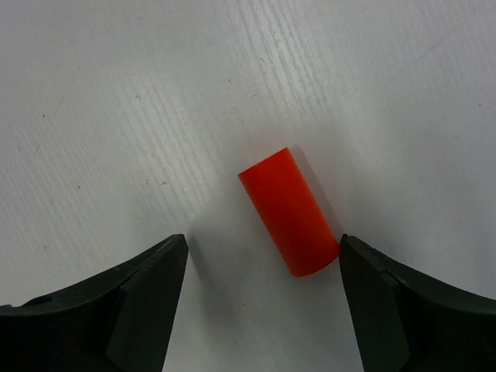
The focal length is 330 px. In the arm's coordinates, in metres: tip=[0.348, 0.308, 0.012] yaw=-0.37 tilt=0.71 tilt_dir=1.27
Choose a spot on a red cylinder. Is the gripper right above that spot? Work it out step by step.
Red cylinder: pixel (277, 189)
Spot straight below the gripper: (261, 239)
Error right in the image ≈ 0.008 m
Error up in the image ≈ 0.027 m
Image right, in the arm's axes = (cos(yaw), sin(yaw)) = (cos(-0.37), sin(-0.37)) = (0.932, -0.362)
Image up, in the arm's axes = (-sin(yaw), cos(yaw)) = (0.362, 0.932)
Move = error right × image right + error up × image up = 0.008 × (0.932, -0.362) + 0.027 × (0.362, 0.932) = (0.017, 0.022) m
New position = tip + move = (0.348, 0.308) + (0.017, 0.022) = (0.365, 0.330) m
Distance to move = √(0.017² + 0.022²) = 0.028 m
Lined up (within 0.02 m)? 0.028 ≥ 0.02, so no
